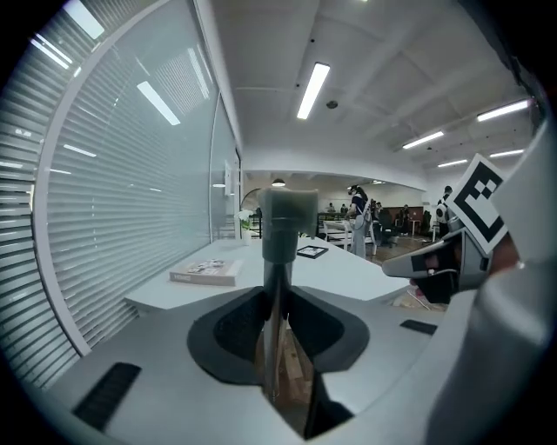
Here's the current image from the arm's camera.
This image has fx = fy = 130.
From this vantage point, how far off is the surface at [250, 157]?
=> Approx. 306 cm.
Which one is less deep in the scene, the handle located at [280, 262] or the surface at [220, 189]?
=> The handle located at [280, 262].
Please report the distance between the lens and the surface at [382, 191].
=> Approx. 441 cm.
